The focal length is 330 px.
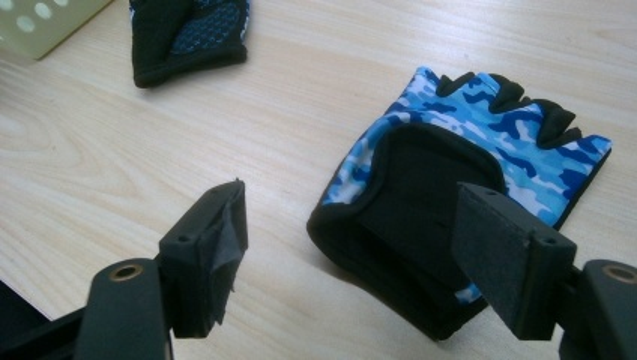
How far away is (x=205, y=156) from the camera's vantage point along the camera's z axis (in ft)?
0.56

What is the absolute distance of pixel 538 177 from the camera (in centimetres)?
12.9

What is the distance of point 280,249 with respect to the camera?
0.14 m

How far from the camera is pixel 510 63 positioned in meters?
0.17

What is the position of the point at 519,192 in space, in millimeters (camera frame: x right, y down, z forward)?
(78, 5, 126)

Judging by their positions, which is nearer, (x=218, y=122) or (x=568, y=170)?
(x=568, y=170)

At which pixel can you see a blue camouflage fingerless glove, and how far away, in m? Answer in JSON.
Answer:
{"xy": [457, 171], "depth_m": 0.133}

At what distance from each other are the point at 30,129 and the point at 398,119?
223 mm

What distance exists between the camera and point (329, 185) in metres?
0.13

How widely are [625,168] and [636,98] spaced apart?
4.3 centimetres

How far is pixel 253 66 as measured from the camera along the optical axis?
0.20 meters

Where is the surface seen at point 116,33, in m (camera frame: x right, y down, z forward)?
(-0.151, -0.110, 0.243)

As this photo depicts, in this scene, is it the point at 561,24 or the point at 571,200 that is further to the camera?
the point at 561,24

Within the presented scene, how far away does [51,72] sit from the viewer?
0.23m

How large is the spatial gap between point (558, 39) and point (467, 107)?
3.35 inches

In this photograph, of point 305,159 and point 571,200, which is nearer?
point 571,200

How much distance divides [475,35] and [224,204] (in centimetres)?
18.2

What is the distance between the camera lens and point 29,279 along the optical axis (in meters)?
0.15
